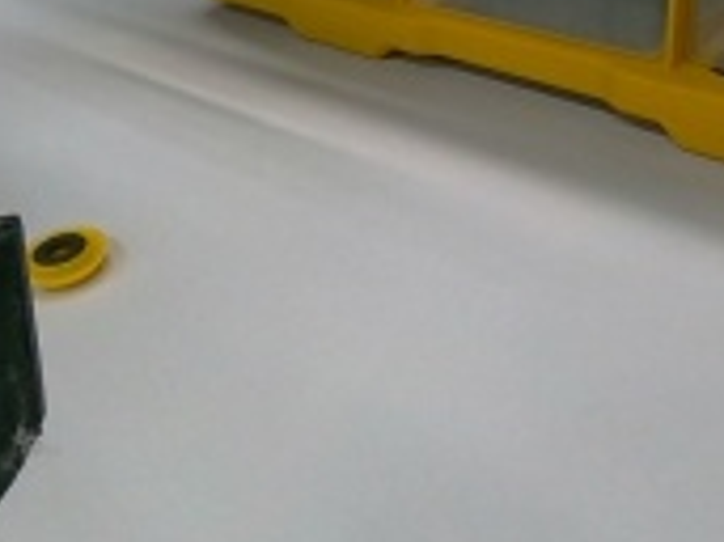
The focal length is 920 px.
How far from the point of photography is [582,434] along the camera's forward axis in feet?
0.711

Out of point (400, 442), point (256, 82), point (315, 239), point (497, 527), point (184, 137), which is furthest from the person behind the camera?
point (256, 82)

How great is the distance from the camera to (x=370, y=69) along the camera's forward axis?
0.384 metres

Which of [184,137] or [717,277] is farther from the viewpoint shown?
[184,137]

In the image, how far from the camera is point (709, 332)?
237 mm

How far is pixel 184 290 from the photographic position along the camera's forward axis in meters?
0.281

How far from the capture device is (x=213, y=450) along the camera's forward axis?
22.9 cm

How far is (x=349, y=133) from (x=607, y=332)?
14.1cm

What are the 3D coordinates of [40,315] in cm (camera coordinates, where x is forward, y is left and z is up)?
(27.9, 9.5, -1.3)

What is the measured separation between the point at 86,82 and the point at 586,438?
290 millimetres

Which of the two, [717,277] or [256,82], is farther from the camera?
[256,82]

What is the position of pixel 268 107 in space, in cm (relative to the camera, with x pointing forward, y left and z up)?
(37.0, 3.7, 6.6)

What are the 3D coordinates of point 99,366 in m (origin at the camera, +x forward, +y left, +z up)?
(0.259, 0.072, -0.026)

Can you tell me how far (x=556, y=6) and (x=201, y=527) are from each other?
0.221m

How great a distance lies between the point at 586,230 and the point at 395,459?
0.101 m

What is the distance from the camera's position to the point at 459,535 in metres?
0.201

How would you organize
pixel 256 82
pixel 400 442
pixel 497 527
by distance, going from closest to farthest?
pixel 497 527
pixel 400 442
pixel 256 82

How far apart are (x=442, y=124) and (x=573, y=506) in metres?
0.174

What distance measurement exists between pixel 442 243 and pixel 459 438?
78mm

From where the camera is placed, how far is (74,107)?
15.43 inches

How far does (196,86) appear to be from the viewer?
392 mm

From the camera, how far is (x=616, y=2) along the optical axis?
0.310 meters

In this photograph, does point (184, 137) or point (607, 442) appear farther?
point (184, 137)
